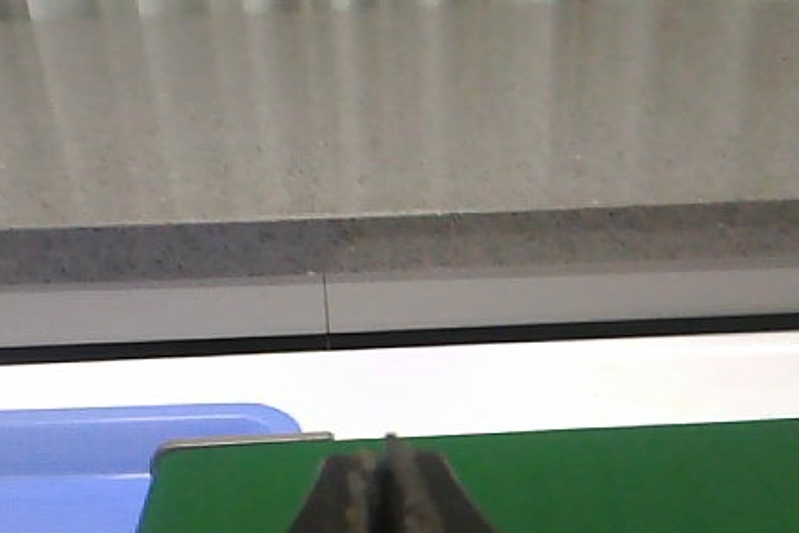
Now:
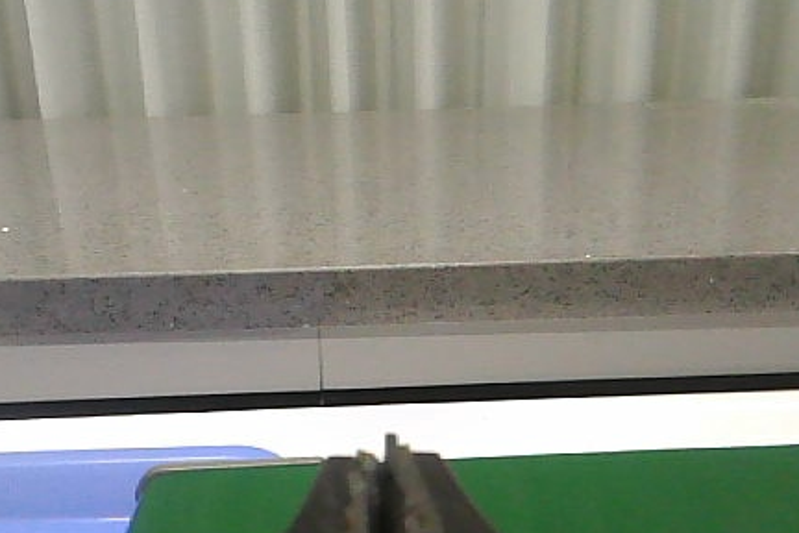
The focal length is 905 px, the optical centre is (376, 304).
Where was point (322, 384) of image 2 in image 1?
[328, 327]
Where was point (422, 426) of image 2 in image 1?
[428, 376]
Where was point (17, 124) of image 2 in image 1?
[6, 28]
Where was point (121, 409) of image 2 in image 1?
[129, 352]
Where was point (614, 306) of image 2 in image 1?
[621, 250]
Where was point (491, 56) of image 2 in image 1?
out of view
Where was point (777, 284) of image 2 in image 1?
[786, 227]
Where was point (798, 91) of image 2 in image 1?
out of view
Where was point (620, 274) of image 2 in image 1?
[627, 220]
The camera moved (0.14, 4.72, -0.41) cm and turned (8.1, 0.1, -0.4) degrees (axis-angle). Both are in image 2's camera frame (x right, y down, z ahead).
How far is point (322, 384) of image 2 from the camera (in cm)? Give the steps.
Match in image 1: (328, 327)
Lens distortion: small
Corrected for the turn = (328, 327) rotated by (-8.1, -0.1, 0.4) degrees = (325, 456)
Parallax in y = 456 - 384 = 72 px
Pixels from centre = 456 - 304 = 152 px
Depth = (focal length * move down - pixels from centre * move ahead) / parallax = (905 * 4.72 - 152 * (-0.41)) / 72 = (4271.6 - (-62.32)) / 72 = 4333.92 / 72 = 60.2 cm
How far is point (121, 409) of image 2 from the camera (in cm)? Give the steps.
Match in image 1: (129, 352)
Lens distortion: small
Corrected for the turn = (129, 352) rotated by (-8.1, -0.1, 0.4) degrees = (122, 480)
Parallax in y = 480 - 409 = 71 px
Pixels from centre = 480 - 304 = 176 px
Depth = (focal length * move down - pixels from centre * move ahead) / parallax = (905 * 4.72 - 176 * (-0.41)) / 71 = (4271.6 - (-72.16)) / 71 = 4343.76 / 71 = 61.2 cm
